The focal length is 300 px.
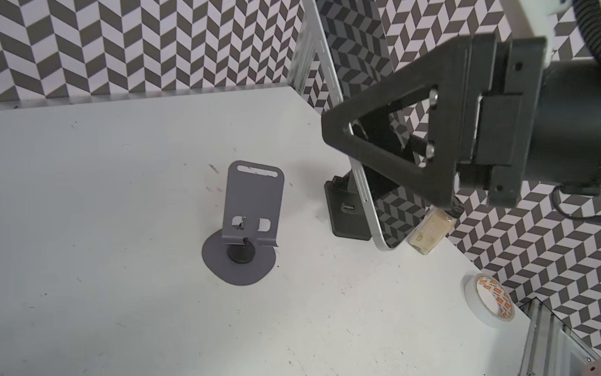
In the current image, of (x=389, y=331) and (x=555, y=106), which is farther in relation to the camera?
(x=389, y=331)

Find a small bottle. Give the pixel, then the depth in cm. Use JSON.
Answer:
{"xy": [433, 232], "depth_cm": 47.0}

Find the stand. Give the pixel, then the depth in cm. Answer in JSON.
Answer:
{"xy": [251, 216], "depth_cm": 34.5}

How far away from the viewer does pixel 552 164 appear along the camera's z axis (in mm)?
128

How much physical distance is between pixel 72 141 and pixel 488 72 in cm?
47.6

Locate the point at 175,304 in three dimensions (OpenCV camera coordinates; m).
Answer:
(-0.127, 0.117, 0.328)

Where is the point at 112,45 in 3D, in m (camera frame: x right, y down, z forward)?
(-0.254, -0.180, 0.518)

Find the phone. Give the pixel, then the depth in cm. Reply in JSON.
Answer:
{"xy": [348, 58], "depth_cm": 18.0}

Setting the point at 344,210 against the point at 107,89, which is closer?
the point at 344,210

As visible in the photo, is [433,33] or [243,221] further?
[433,33]

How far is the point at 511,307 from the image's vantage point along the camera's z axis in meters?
0.452

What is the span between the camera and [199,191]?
1.462 feet

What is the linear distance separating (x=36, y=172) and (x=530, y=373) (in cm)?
70.4

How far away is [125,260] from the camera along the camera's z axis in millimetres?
349

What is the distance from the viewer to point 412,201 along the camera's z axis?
183mm

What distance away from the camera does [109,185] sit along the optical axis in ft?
1.352

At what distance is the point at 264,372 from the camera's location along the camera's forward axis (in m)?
0.299

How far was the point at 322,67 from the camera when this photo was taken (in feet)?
0.565

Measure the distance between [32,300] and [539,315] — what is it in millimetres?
738

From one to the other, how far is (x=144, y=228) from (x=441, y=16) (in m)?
0.573
